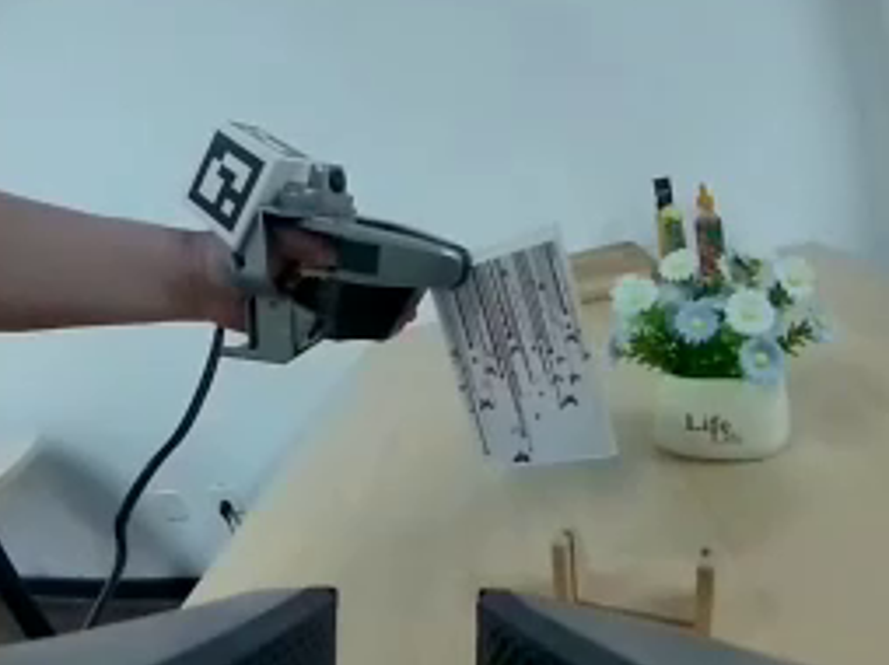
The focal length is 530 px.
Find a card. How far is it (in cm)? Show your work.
Position in the image: (526, 372)
Edge pixels: (494, 254), (551, 463)
Size in pixels = √((551 − 494)² + (463 − 254)²) = 217 px
Physical size ≈ 12.8 cm
Distance = focal length × physical size / size in pixels = 530 × 12.8 / 217 = 31.3 cm
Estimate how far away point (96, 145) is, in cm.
113.4
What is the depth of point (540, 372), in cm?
29.7
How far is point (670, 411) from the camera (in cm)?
44.5
